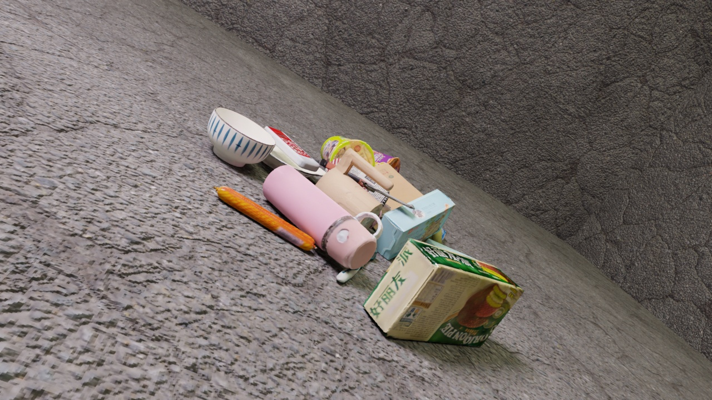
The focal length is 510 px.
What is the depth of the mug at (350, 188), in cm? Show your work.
Opposite edges: (328, 170), (380, 212)
True span across the view ≈ 11.7 cm
Span in the image = sqrt((380 - 328)^2 + (212 - 170)^2) = 67 px
Distance = focal length * true span / span in the image = 510 * 11.7 / 67 = 89.1 cm
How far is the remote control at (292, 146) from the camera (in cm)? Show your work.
Opposite edges: (265, 126), (316, 171)
True span across the view ≈ 13.2 cm
Span in the image = sqrt((316 - 265)^2 + (171 - 126)^2) = 68 px
Distance = focal length * true span / span in the image = 510 * 13.2 / 68 = 99.0 cm
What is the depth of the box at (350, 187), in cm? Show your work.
Opposite edges: (323, 175), (380, 215)
True span across the view ≈ 14.1 cm
Span in the image = sqrt((380 - 323)^2 + (215 - 175)^2) = 70 px
Distance = focal length * true span / span in the image = 510 * 14.1 / 70 = 102.7 cm
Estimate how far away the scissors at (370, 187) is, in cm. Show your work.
Opposite edges: (331, 161), (414, 209)
True span across the view ≈ 17.7 cm
Span in the image = sqrt((414 - 331)^2 + (209 - 161)^2) = 96 px
Distance = focal length * true span / span in the image = 510 * 17.7 / 96 = 94.0 cm
